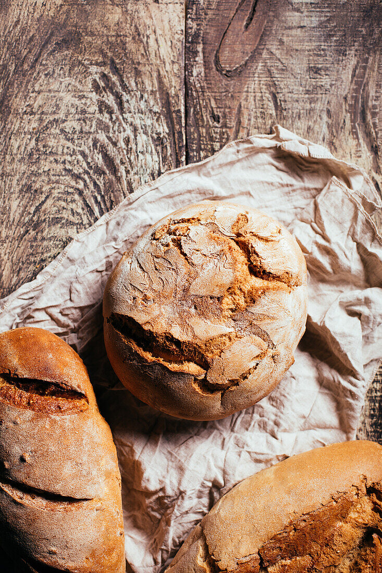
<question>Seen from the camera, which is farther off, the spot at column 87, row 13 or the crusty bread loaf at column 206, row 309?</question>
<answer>the spot at column 87, row 13</answer>
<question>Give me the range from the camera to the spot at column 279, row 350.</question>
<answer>0.493 metres</answer>
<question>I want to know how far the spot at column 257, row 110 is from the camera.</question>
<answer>0.621 metres</answer>
